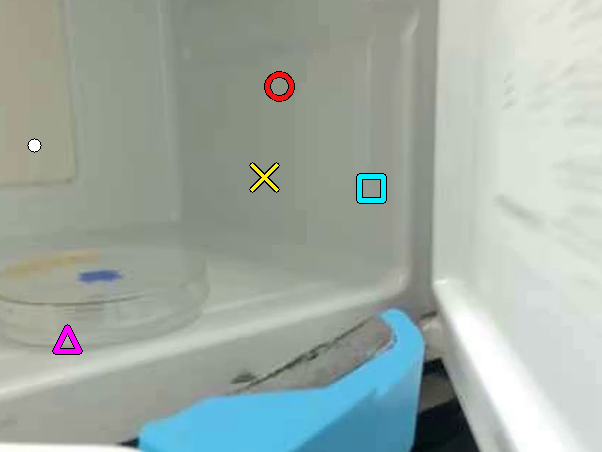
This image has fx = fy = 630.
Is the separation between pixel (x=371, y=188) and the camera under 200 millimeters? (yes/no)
No
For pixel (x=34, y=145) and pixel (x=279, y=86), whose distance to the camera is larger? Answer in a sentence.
Of pixel (x=34, y=145) and pixel (x=279, y=86), the camera is farther from pixel (x=34, y=145).
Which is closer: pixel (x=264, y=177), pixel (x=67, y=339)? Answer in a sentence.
Between pixel (x=264, y=177) and pixel (x=67, y=339), the one closer to the camera is pixel (x=67, y=339).
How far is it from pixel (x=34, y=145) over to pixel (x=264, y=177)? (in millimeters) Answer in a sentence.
From pixel (x=34, y=145) to pixel (x=264, y=177) it is 189 millimeters.
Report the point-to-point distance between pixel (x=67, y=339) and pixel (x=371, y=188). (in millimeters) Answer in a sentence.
The distance separating pixel (x=67, y=339) and pixel (x=371, y=188) is roughly 169 millimeters.
